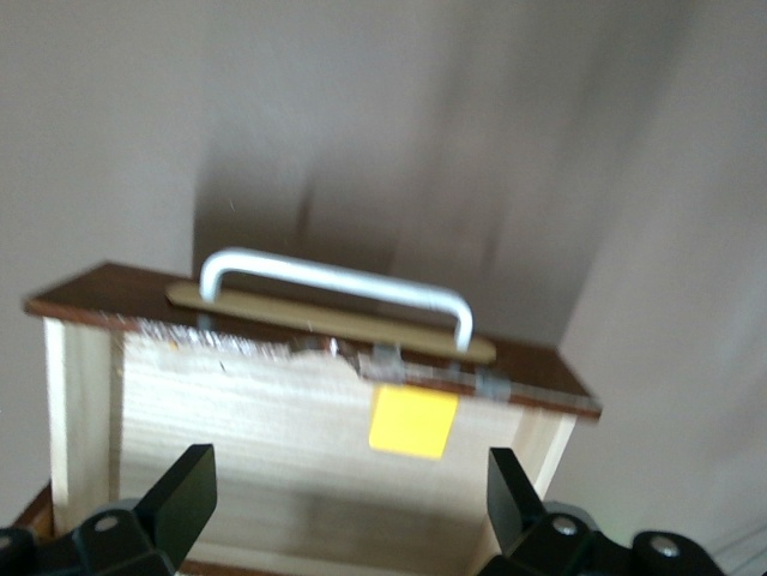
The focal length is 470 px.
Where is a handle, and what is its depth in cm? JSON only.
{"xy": [337, 279], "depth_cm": 27.7}
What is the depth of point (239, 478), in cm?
36.9
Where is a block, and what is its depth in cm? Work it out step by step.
Pixel: (414, 421)
Endpoints: (371, 415), (451, 428)
Size in pixels = √((451 - 371)² + (428 - 415)²) = 81 px
Physical size ≈ 5.2 cm
Depth = focal length · physical size / size in pixels = 470 · 5.2 / 81 = 30.2 cm
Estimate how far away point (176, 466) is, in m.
0.132
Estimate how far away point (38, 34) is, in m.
0.354
